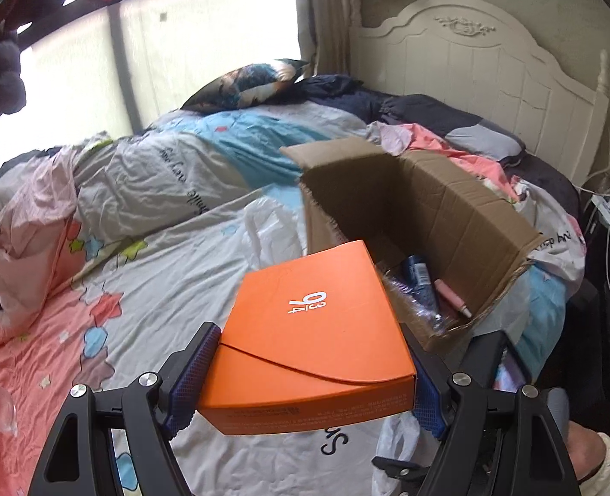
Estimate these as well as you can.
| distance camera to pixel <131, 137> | 66 centimetres. |
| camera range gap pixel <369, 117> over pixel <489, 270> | 48 centimetres. |
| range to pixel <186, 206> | 51 centimetres. |
